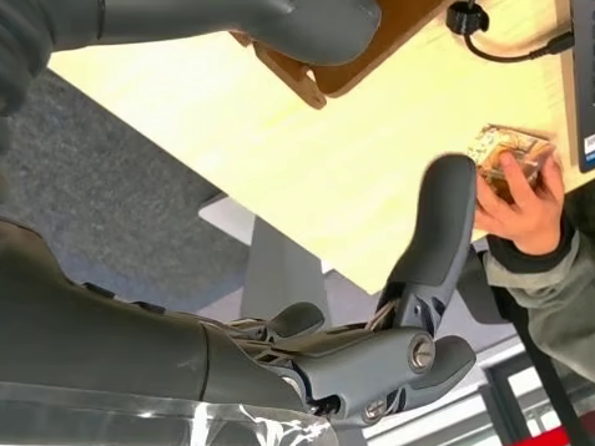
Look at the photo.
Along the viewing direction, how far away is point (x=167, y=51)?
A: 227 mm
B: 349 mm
B
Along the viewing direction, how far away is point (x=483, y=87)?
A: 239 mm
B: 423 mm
B
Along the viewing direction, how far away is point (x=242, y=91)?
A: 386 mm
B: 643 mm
A
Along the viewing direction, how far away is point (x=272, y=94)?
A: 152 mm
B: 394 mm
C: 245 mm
B
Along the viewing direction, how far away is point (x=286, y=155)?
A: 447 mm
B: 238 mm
A
